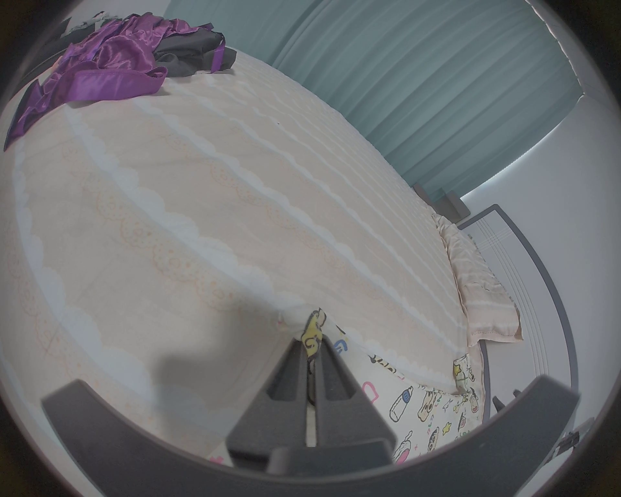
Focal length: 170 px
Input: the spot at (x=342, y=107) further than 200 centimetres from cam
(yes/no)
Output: no
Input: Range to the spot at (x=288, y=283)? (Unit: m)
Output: roughly 0.111 metres
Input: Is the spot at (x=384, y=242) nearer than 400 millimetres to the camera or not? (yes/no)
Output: yes
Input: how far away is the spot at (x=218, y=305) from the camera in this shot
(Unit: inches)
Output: roughly 3.1 inches
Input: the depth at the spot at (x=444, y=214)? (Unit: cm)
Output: roughly 110.8 centimetres
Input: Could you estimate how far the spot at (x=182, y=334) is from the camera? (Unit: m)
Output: roughly 0.062 metres
